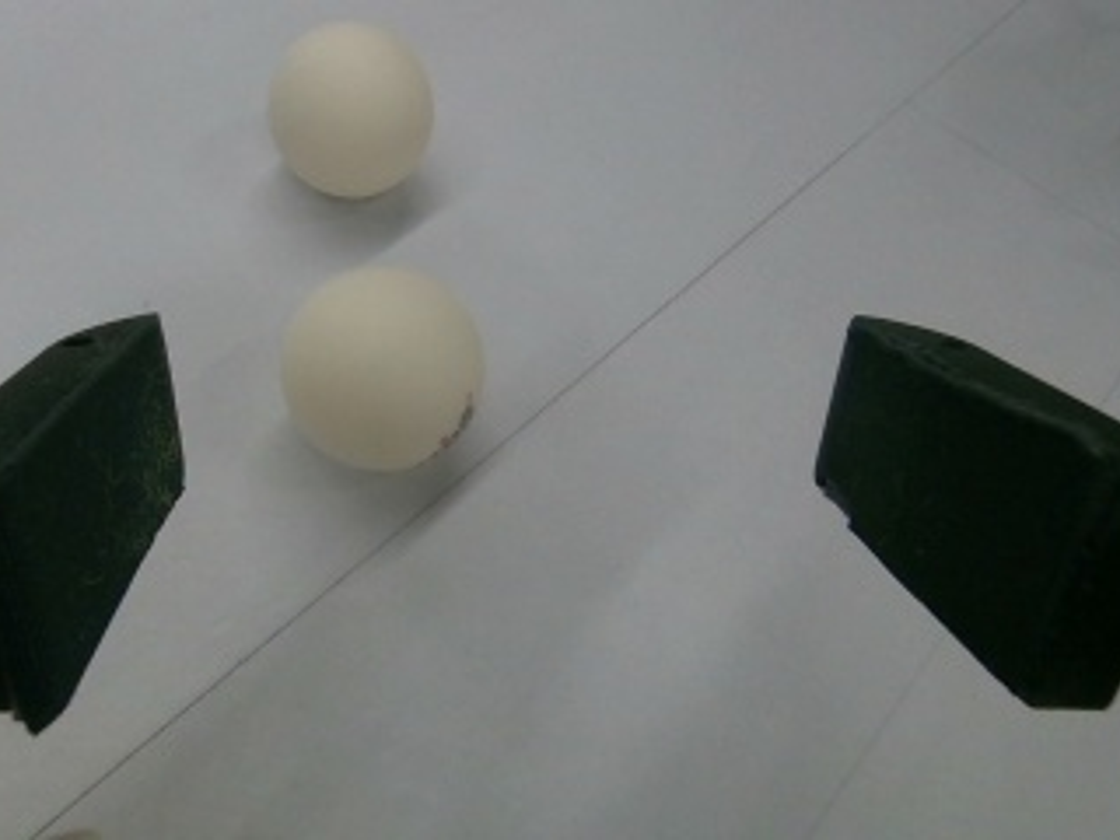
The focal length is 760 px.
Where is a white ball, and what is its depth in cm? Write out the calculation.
Pixel: (383, 355)
Edges: (310, 298), (451, 439)
Span in the image = sqrt((451 - 310)^2 + (439 - 298)^2) = 199 px
True span ≈ 3.7 cm
Depth = focal length * true span / span in the image = 760 * 3.7 / 199 = 14.1 cm
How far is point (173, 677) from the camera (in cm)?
13.7
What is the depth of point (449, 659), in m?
0.144
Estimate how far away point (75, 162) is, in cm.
19.6
